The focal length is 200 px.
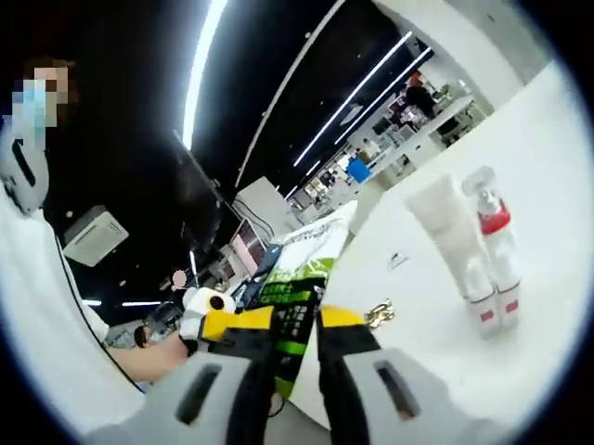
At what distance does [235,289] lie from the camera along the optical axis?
1.413 meters

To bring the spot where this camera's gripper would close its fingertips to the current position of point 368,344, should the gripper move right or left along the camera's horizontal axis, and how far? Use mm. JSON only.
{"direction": "right", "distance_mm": 20}

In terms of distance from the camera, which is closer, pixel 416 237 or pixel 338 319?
pixel 338 319

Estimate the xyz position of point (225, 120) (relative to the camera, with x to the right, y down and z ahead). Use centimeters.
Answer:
(-103.0, -148.2, 243.5)

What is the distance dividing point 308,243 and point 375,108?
5.741 metres

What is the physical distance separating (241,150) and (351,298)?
11.701ft

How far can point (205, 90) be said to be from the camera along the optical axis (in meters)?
1.705

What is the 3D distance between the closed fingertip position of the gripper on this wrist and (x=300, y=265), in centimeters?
2.7

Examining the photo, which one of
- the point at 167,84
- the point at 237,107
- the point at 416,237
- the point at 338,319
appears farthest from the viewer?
the point at 237,107

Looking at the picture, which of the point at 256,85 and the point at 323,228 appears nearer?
the point at 323,228

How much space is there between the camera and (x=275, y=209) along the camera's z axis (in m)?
4.524

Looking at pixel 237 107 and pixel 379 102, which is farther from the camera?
pixel 379 102

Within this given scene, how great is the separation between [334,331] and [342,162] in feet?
17.541

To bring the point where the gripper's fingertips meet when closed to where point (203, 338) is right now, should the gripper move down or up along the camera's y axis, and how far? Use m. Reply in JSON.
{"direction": "down", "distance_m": 0.049}

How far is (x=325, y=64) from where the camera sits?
2523 millimetres

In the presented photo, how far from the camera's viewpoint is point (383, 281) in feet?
1.341

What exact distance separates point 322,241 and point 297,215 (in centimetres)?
399.0

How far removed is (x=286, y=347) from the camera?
94mm

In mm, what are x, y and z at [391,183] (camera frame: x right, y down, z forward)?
(1619, -652, 2985)

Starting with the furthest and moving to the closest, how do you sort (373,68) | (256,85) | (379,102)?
(379,102) > (373,68) > (256,85)

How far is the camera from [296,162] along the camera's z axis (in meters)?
5.242

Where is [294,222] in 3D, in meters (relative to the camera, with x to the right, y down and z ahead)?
(-0.022, 0.011, 4.157)

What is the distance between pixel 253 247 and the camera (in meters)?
0.766

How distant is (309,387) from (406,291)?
25.6 centimetres

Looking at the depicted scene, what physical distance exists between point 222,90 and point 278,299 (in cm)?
258.4

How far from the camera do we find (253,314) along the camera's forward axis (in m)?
0.096

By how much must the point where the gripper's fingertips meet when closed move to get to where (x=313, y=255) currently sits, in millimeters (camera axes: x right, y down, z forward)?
(0, -33, 2)
